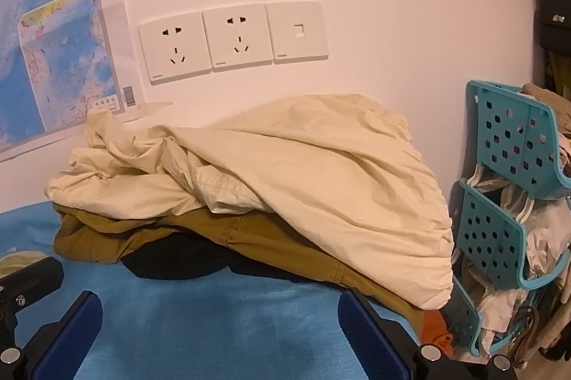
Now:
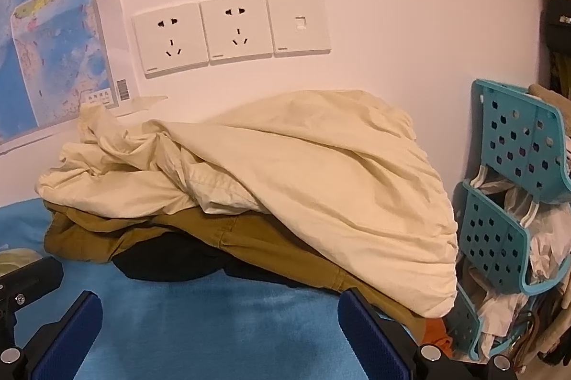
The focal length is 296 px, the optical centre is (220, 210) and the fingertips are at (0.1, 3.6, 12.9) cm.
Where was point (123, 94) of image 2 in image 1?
[129, 100]
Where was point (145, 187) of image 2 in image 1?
[152, 190]
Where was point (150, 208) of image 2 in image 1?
[158, 209]
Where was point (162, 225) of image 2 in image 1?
[169, 225]
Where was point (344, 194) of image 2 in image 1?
[342, 193]
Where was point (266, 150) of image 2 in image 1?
[269, 153]
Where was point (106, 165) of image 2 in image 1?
[114, 169]
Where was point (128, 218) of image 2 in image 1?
[137, 219]
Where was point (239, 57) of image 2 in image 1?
[240, 64]
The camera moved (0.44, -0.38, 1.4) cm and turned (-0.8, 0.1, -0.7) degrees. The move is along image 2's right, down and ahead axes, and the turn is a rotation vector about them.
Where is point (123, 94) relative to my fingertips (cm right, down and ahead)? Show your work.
In image 1: (129, 100)
Lens distortion: too large to triangulate
Estimated depth ≈ 30.5 cm
Right of the camera ≈ -11.0 cm
Down from the camera ≈ -13.2 cm
Offset = (right, down, depth) - fingertips = (-11.0, -13.2, 30.5) - (0.1, 3.6, 12.9) = (-11.1, -16.8, 17.6) cm
Between the fingers? no
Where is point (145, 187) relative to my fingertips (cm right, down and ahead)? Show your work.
In image 1: (152, 190)
Lens distortion: small
Without the rotation = (152, 190) rotated by (0.8, -0.1, 0.7) degrees = (152, 185)
Shift in x = 152 - 145 = 7 px, too small to triangulate
Estimated depth ≈ 27.7 cm
Right of the camera ≈ -7.2 cm
Down from the camera ≈ -2.2 cm
Offset = (right, down, depth) - fingertips = (-7.2, -2.2, 27.7) - (0.1, 3.6, 12.9) = (-7.3, -5.8, 14.8) cm
Between the fingers? no
